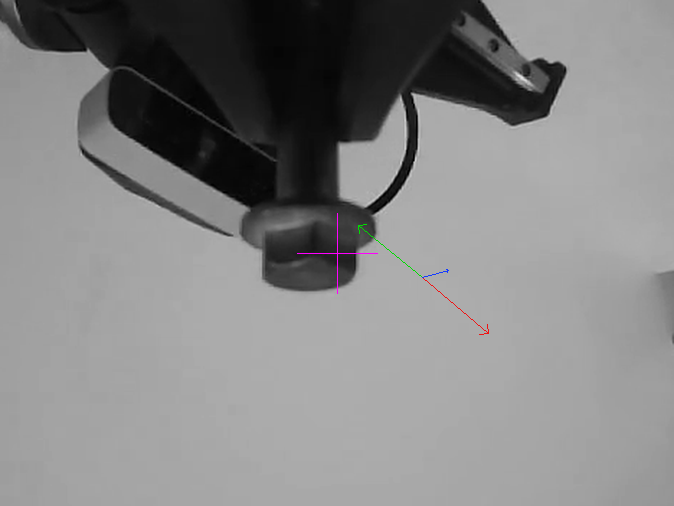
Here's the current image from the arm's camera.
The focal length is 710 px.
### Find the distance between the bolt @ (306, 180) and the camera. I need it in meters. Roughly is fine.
0.10

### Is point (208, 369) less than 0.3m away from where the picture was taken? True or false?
False

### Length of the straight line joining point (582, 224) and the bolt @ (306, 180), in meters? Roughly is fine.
0.45

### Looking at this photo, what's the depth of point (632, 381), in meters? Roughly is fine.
0.53

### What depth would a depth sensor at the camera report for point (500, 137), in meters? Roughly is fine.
0.50

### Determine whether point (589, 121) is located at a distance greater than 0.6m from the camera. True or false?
False

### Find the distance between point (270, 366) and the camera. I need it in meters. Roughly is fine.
0.47

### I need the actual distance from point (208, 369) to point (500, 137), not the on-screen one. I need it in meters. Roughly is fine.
0.25

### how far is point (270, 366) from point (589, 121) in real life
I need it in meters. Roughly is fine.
0.27

